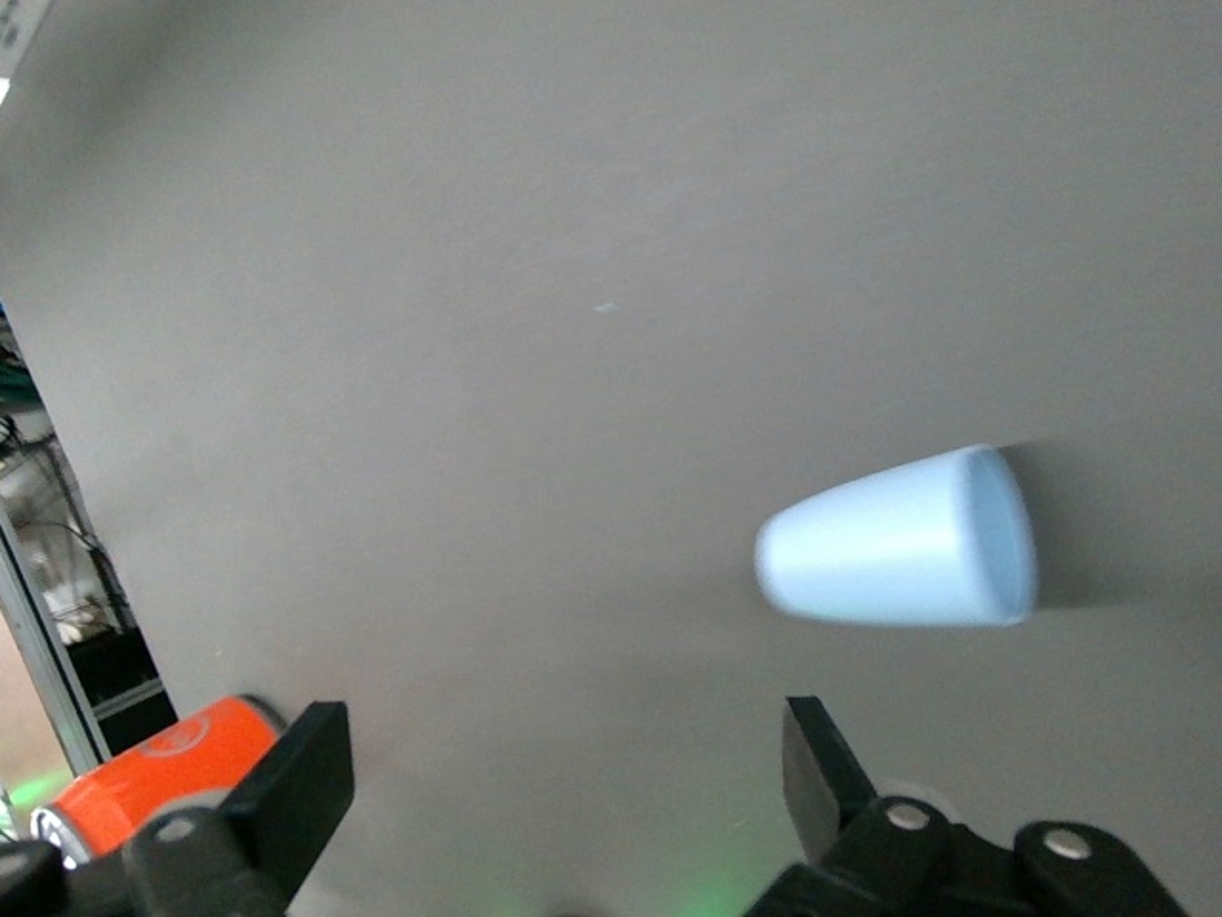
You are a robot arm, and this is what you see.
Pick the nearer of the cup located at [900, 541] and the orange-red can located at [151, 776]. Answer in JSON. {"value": "cup"}
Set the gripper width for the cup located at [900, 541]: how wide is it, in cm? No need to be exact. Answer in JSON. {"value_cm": 7}
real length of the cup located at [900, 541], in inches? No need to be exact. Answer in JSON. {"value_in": 5}
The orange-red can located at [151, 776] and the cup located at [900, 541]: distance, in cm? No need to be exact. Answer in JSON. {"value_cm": 78}
